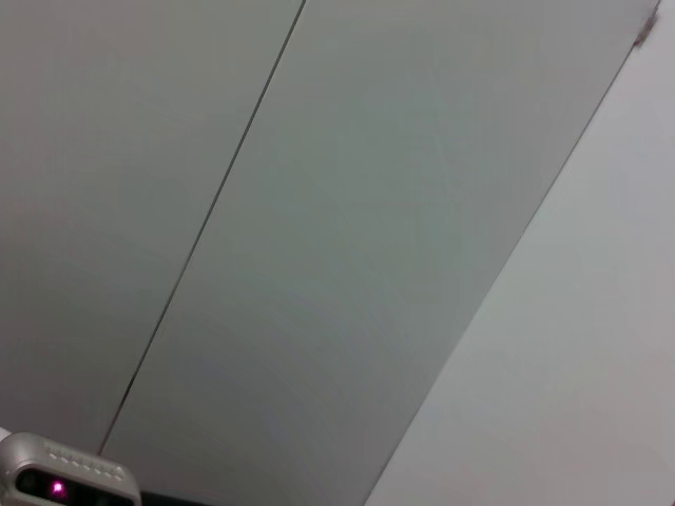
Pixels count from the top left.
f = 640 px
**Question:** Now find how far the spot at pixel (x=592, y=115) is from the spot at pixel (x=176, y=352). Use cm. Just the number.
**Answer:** 59.2

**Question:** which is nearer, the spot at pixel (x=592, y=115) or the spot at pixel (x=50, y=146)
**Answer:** spot at pixel (x=50, y=146)

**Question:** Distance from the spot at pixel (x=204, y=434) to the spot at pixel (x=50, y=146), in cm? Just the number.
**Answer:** 40.9

